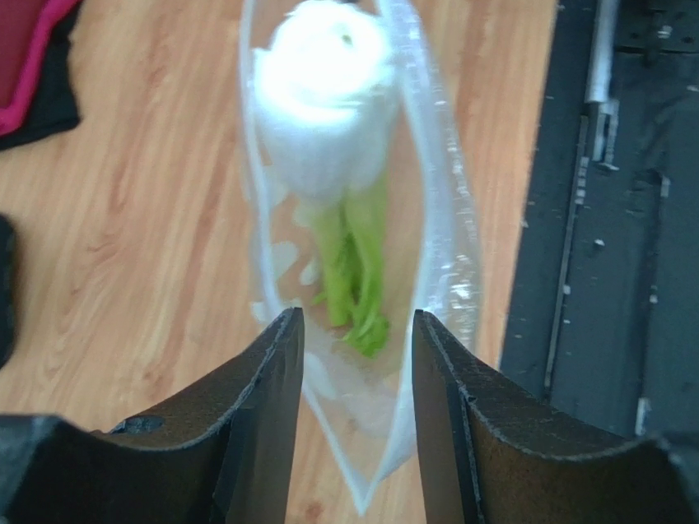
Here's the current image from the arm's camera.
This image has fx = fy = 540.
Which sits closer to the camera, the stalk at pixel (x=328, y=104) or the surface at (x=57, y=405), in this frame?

Going with the stalk at pixel (x=328, y=104).

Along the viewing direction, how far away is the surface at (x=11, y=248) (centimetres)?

Roughly 50.9 centimetres from the viewpoint.

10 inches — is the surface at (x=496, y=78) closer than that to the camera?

no

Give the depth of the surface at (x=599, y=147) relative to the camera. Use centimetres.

Depth: 42.4 centimetres.

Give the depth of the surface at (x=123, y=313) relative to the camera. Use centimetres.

Around 47.2 centimetres.

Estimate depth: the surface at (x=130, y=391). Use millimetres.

Maybe 455 millimetres.

